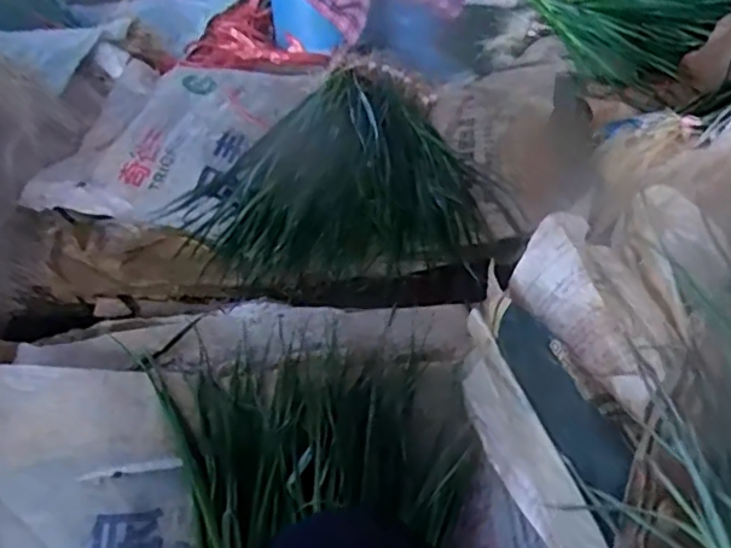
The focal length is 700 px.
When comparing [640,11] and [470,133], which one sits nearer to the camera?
[470,133]

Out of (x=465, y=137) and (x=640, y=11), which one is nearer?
(x=465, y=137)

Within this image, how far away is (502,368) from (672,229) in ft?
0.71

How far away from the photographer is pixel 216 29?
1.61m

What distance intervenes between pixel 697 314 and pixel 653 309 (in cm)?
5.9

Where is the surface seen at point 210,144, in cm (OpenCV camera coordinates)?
(-27.0, -22.7, 124.2)

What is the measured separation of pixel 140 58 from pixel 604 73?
867 millimetres

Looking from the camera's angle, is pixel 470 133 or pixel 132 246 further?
pixel 470 133

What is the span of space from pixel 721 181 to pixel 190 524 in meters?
0.69

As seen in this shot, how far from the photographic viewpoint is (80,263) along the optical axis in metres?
1.07

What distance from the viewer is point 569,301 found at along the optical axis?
2.289 ft

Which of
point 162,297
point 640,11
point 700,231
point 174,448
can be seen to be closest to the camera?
point 700,231

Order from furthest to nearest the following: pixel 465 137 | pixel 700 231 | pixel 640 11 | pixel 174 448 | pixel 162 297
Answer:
pixel 640 11 → pixel 465 137 → pixel 162 297 → pixel 174 448 → pixel 700 231

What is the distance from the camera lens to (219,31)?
161.1 centimetres

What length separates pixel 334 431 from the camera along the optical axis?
800mm

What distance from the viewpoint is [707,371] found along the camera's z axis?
0.55 metres

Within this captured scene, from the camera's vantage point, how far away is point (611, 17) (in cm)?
138.9

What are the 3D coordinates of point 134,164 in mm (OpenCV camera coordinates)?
(-372, -177, 1153)

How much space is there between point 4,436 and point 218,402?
22.6 centimetres

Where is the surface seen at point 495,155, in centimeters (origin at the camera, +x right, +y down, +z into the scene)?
(23.1, -21.0, 123.1)

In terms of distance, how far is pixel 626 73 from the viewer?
50.70 inches

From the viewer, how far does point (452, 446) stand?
73.2 cm

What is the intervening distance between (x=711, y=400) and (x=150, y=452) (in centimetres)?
57.6
